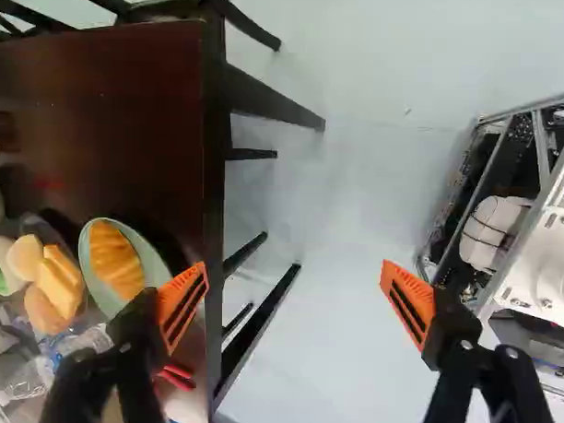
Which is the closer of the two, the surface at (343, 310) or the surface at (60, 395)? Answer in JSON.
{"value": "surface at (60, 395)"}
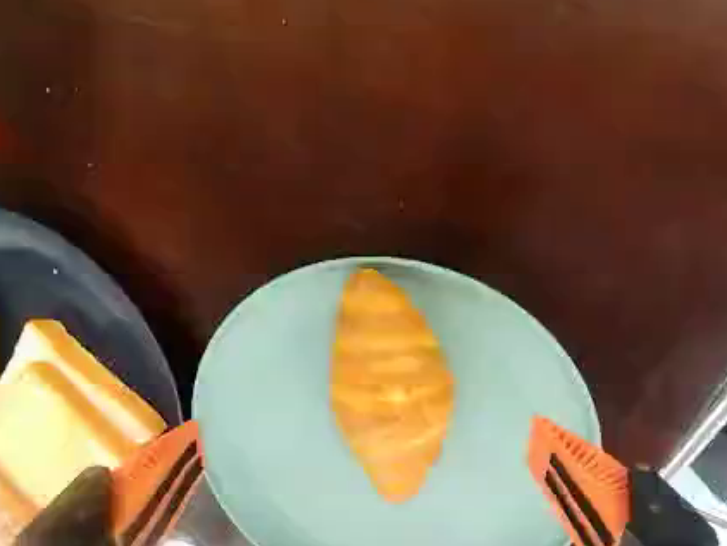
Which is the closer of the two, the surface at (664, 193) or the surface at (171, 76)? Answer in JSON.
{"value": "surface at (664, 193)"}
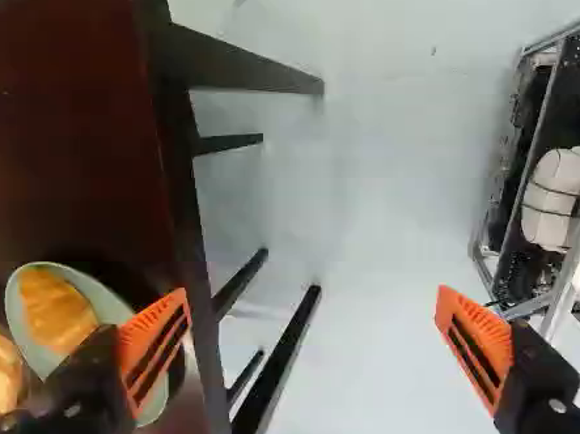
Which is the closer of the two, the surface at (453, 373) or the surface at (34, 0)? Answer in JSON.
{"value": "surface at (34, 0)"}
